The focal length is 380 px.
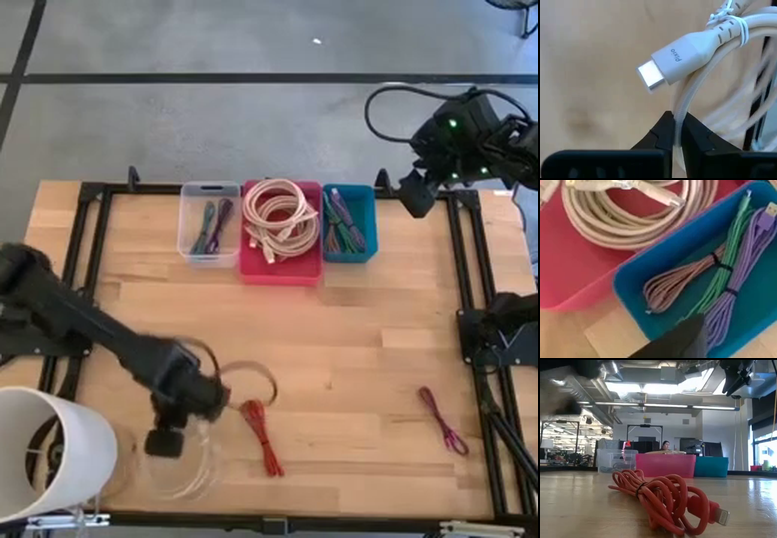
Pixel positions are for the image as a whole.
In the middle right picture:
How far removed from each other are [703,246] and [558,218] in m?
0.166

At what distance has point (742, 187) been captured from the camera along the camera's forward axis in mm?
374

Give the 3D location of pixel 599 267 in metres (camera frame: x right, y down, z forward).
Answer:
(-0.061, -0.001, 0.445)

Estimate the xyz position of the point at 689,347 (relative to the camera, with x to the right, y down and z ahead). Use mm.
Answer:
(7, 17, 83)

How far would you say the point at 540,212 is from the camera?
18.55 inches

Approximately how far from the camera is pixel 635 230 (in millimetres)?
399

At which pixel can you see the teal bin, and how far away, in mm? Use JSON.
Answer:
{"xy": [726, 279], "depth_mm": 400}

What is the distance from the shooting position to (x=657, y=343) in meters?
0.086

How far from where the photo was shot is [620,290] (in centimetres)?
37.5

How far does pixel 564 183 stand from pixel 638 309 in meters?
0.146

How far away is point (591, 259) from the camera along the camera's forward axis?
0.448 meters

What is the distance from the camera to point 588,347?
42.3 centimetres

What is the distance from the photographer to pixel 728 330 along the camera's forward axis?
0.397 m

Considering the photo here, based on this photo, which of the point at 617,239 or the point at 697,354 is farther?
the point at 617,239

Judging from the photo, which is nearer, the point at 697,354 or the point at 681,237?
the point at 697,354

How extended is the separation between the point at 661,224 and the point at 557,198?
14.4cm

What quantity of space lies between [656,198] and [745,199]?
8.9 centimetres

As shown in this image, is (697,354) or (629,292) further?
(629,292)
